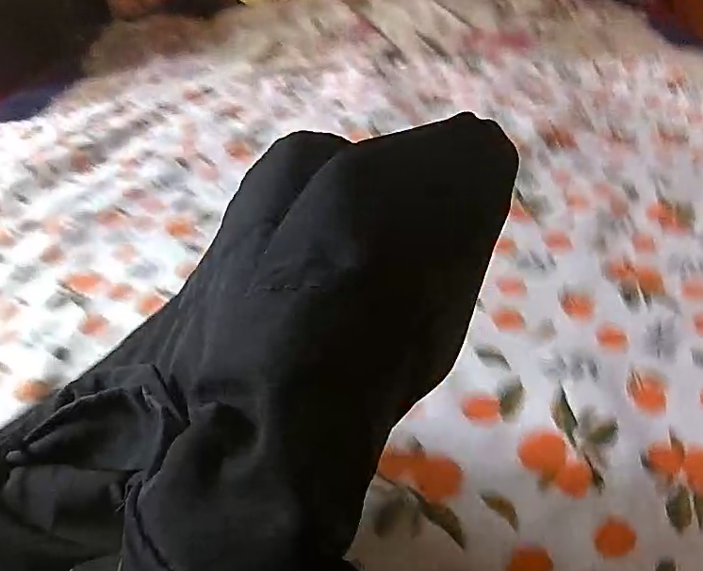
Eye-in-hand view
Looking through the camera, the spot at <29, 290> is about 43 cm away.
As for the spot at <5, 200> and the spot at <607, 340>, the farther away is the spot at <5, 200>.
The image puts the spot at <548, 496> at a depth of 24 cm.
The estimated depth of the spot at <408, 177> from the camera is 11 cm.
